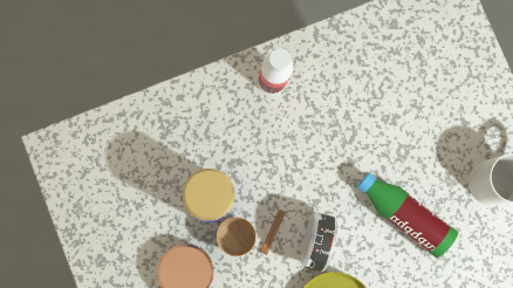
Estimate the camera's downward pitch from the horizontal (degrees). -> 81
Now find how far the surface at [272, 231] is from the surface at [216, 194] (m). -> 0.14
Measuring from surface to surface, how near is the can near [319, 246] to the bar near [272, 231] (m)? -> 0.04
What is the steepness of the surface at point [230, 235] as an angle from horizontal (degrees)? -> 0
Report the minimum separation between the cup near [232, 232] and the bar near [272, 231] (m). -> 0.02
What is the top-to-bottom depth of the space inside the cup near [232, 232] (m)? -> 0.04
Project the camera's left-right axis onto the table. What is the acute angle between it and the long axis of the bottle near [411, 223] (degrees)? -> 38
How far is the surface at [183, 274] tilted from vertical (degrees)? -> 90
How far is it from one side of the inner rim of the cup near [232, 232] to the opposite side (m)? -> 0.06
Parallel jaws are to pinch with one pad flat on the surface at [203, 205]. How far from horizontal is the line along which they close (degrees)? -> 90
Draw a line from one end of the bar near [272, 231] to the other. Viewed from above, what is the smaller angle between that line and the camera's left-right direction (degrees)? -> 66
